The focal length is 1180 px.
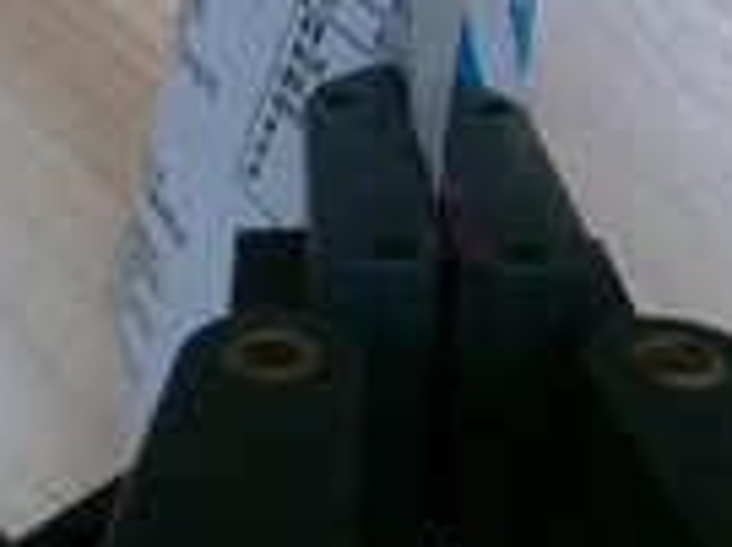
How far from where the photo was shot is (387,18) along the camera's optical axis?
0.131 m

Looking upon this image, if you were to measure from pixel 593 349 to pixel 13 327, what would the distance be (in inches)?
7.44

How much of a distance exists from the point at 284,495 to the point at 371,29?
0.263ft

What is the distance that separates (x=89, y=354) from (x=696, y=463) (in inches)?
7.70

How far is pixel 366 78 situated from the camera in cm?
12.5

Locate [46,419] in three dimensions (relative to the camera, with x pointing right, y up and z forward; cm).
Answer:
(-6.6, -3.0, 24.7)

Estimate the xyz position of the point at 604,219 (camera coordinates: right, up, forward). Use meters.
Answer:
(0.051, 0.012, 0.258)

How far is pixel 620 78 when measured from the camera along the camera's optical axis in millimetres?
256

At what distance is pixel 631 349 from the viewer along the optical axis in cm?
7.7

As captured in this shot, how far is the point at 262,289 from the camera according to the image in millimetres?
91

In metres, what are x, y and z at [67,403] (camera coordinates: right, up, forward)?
(-0.062, -0.027, 0.247)

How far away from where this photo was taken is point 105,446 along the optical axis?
0.249 metres

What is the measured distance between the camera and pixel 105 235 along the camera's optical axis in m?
0.244

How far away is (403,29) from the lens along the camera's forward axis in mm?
125

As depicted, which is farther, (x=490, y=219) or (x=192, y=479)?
(x=490, y=219)

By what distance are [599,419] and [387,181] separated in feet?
0.092

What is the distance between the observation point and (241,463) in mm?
65
